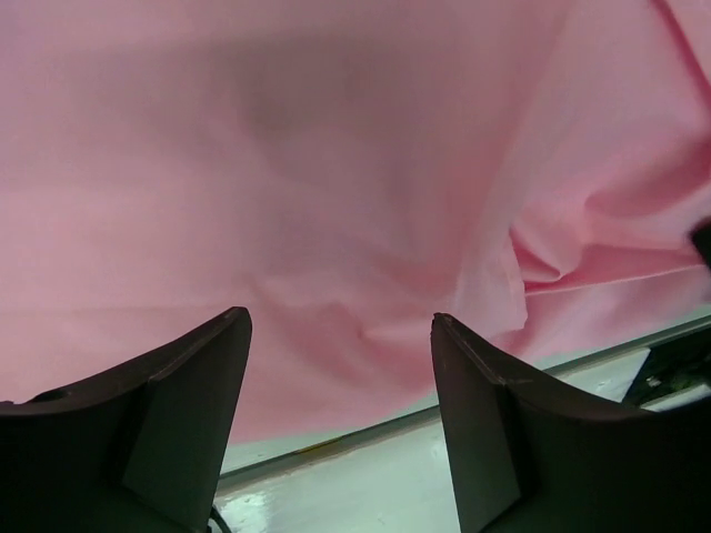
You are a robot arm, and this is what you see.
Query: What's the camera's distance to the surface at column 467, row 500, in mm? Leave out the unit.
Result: 101
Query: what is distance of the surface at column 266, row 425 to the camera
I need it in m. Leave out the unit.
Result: 0.297
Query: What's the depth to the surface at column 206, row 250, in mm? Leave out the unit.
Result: 202
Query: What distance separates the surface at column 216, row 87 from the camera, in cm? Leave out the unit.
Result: 16.2
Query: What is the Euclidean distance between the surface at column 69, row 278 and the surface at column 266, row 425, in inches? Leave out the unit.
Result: 6.3
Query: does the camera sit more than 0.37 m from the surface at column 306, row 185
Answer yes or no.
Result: No
